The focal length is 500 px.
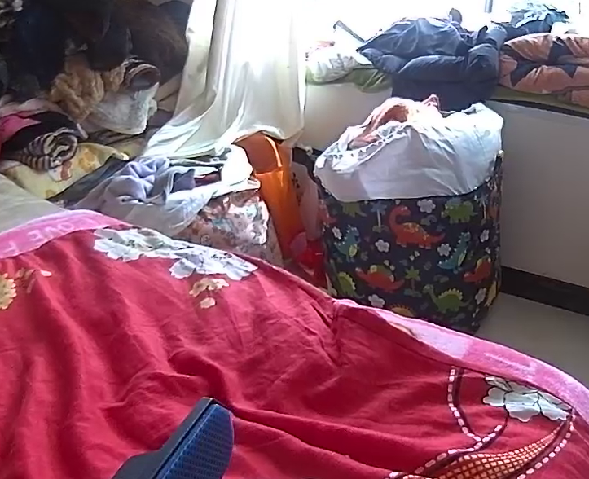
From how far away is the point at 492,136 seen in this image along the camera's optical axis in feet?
4.096

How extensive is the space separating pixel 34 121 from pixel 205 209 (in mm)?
723

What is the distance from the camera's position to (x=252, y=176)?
5.415 feet

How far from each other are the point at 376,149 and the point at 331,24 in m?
1.109

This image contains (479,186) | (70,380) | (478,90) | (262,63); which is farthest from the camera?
(262,63)

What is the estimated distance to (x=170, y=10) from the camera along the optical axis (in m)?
1.979

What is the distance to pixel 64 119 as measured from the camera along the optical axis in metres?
1.565

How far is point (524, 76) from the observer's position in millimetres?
1355

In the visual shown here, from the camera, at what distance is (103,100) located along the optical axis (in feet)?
5.319

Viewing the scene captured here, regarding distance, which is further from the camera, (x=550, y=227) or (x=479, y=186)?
(x=550, y=227)

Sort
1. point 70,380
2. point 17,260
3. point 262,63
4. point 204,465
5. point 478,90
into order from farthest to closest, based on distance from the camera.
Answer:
point 262,63 → point 478,90 → point 17,260 → point 70,380 → point 204,465

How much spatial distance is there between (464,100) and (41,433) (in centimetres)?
139.8

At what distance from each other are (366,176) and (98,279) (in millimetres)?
786

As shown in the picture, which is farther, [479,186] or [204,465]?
[479,186]

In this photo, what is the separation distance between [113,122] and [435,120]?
1.092 meters

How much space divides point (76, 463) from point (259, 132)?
1534 mm

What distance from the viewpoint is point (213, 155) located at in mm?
1631

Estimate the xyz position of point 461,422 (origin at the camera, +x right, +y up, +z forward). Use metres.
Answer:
(0.122, -0.139, 0.347)

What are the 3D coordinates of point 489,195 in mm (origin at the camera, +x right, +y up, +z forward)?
(508, 122, 1250)

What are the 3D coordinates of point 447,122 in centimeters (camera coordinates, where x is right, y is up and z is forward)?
(38.8, 31.0, 124.2)

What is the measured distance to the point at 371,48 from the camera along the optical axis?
175.6 cm

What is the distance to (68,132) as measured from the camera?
1.564 metres

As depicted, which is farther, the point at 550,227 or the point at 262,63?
the point at 262,63
